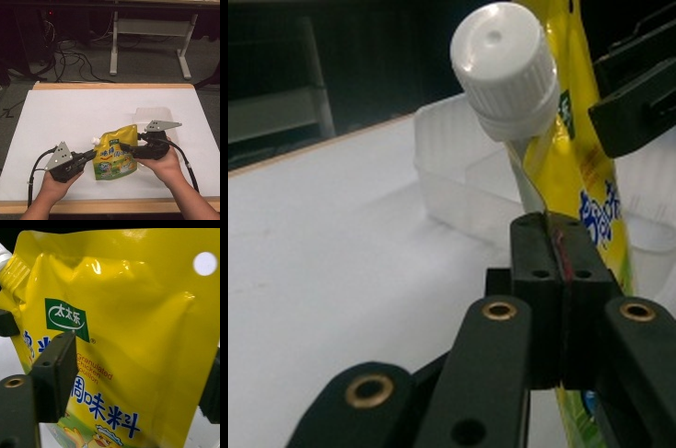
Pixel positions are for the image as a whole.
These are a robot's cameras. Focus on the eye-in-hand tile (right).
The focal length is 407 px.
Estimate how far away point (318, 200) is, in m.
0.383
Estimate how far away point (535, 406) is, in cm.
21.8
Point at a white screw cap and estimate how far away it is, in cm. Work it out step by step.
Location: (504, 64)
Edges: (463, 87), (551, 56)
Apparent size = √((551 - 463)² + (87 - 56)²) = 93 px
Physical size ≈ 2.2 cm
Distance from the camera = focal length · physical size / apparent size = 407 · 2.2 / 93 = 9.6 cm
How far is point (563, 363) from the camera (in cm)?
8.2
